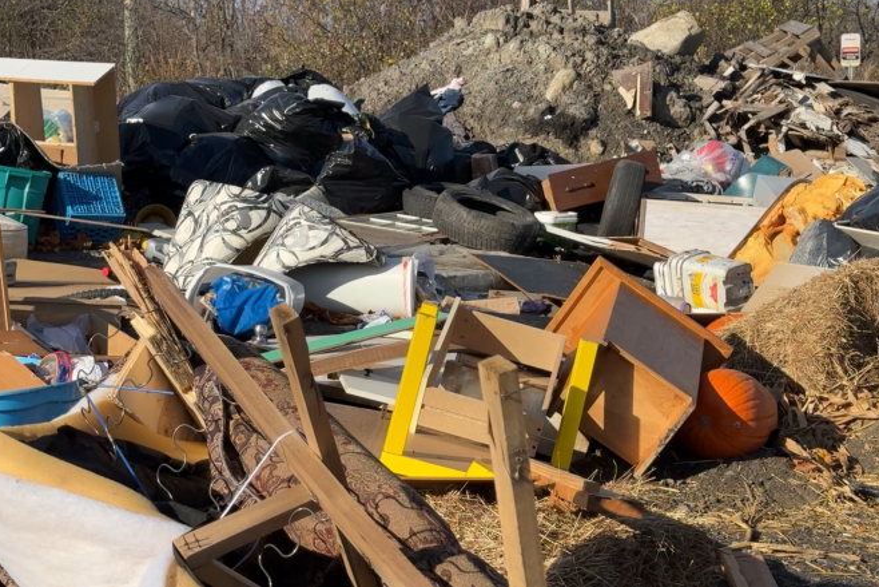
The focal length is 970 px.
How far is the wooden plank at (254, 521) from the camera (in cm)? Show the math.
Endpoints: (180, 554), (311, 494)
Actual span ≈ 30.3 cm
Apparent span = √((311 - 180)² + (554 - 494)²) = 144 px
Distance = focal length × actual span / apparent span = 970 × 30.3 / 144 = 204.1 cm
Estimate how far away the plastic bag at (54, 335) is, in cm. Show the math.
Endpoints: (26, 327), (88, 327)
Actual span ≈ 31.2 cm
Apparent span = 88 - 26 = 62 px
Distance = focal length × actual span / apparent span = 970 × 31.2 / 62 = 488.1 cm
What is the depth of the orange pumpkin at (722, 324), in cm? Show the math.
Endpoints: (709, 331), (741, 313)
Actual span ≈ 20.6 cm
Apparent span = √((741 - 709)² + (331 - 313)²) = 37 px
Distance = focal length × actual span / apparent span = 970 × 20.6 / 37 = 540.1 cm
